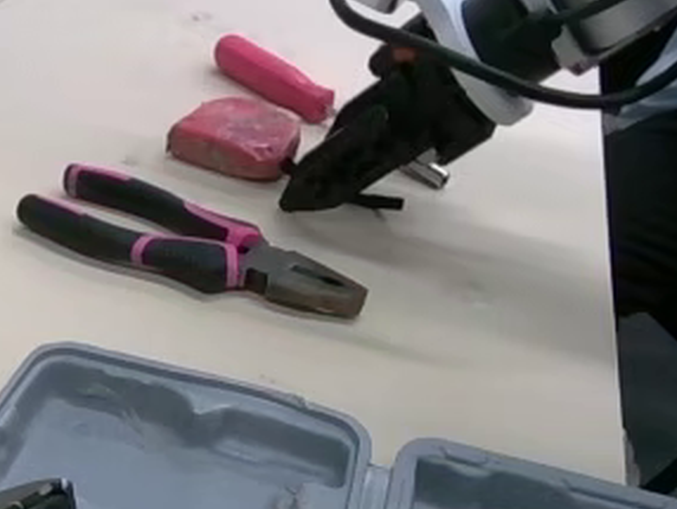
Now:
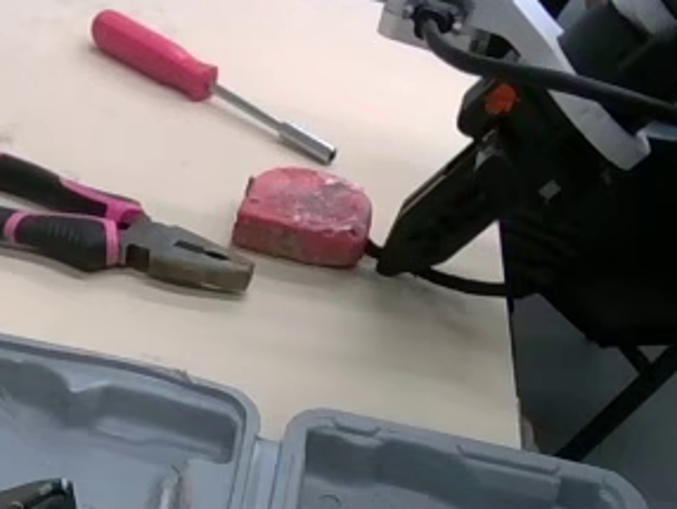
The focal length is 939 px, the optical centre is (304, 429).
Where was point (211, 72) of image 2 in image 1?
[328, 96]
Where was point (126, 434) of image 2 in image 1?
[244, 454]
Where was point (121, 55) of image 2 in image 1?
[242, 78]
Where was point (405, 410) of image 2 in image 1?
[512, 439]
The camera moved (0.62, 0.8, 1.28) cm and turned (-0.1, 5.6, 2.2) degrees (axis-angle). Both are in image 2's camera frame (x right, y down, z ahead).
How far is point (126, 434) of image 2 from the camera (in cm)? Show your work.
Same point in image 1: (244, 454)
Lens distortion: small
Without the rotation = (244, 454) rotated by (0.1, -5.6, -2.2) degrees = (152, 457)
Disparity in x = 152 − 126 = 26 px
Pixels from centre = 152 − 304 = -152 px
Depth = (focal length × move right − pixels from centre × move ahead) ÷ disparity = (939 × 0.62 − (-152) × 1.28) ÷ 26 = (582.18 − (-194.56)) ÷ 26 = 776.74 ÷ 26 = 29.9 cm
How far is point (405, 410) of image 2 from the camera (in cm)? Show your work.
Same point in image 1: (512, 439)
Lens distortion: small
Without the rotation = (512, 439) rotated by (0.1, -5.6, -2.2) degrees = (418, 431)
Disparity in y = 431 − 410 = 21 px
Pixels from centre = 431 − 429 = 2 px
Depth = (focal length × move down − pixels from centre × move ahead) ÷ disparity = (939 × 0.8 − 2 × 1.28) ÷ 21 = (751.2 − 2.56) ÷ 21 = 748.64 ÷ 21 = 35.6 cm
